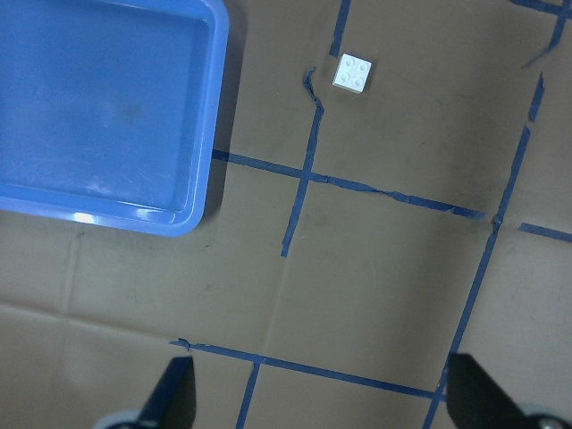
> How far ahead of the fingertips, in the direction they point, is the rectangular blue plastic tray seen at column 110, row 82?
About 12.6 inches along the axis.
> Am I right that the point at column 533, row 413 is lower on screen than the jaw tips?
Yes.
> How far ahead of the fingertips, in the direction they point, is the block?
About 11.9 inches along the axis.
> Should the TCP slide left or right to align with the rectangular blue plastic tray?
Easy: left.
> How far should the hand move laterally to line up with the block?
Close to 2.2 inches to the right.
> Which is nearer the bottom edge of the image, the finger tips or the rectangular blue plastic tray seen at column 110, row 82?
The finger tips are closer to the bottom edge than the rectangular blue plastic tray seen at column 110, row 82.
